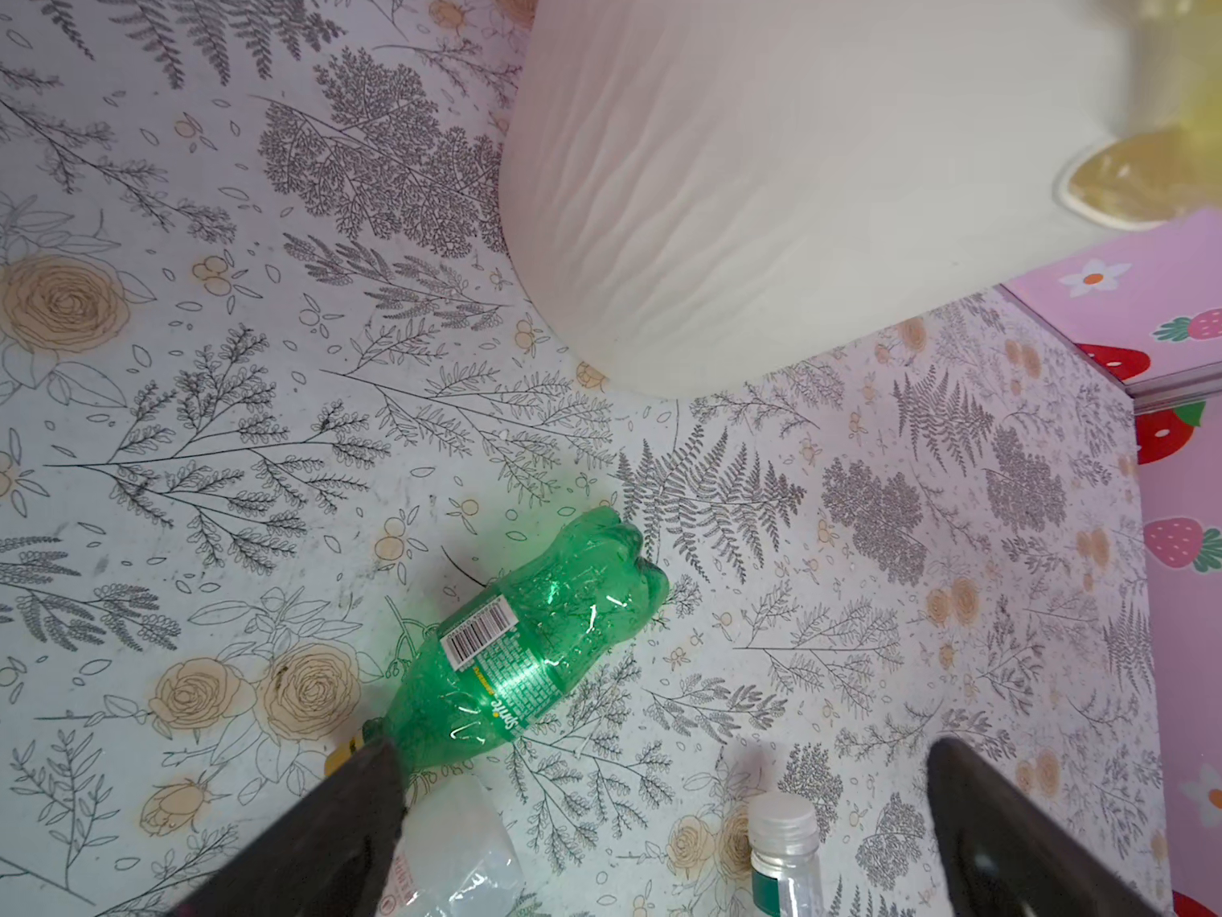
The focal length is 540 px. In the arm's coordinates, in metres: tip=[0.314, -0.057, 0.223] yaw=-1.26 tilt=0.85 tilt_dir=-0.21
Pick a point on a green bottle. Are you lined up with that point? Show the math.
Green bottle: pixel (529, 645)
Spot straight below the gripper: (477, 676)
Error right in the picture ≈ 0.019 m
Error up in the picture ≈ 0.011 m
Picture right, in the arm's axes = (cos(yaw), sin(yaw)) = (cos(-1.26), sin(-1.26)) = (0.306, -0.952)
Picture up, in the arm's axes = (-sin(yaw), cos(yaw)) = (0.952, 0.306)
Move = error right * picture right + error up * picture up = 0.019 * (0.306, -0.952) + 0.011 * (0.952, 0.306) = (0.016, -0.015) m
Target = tip + move = (0.314, -0.057) + (0.016, -0.015) = (0.330, -0.072) m
Length of the move = sqrt(0.016^2 + (-0.015)^2) = 0.022 m
Lined up (within 0.02 m)? 0.022 >= 0.02, so no
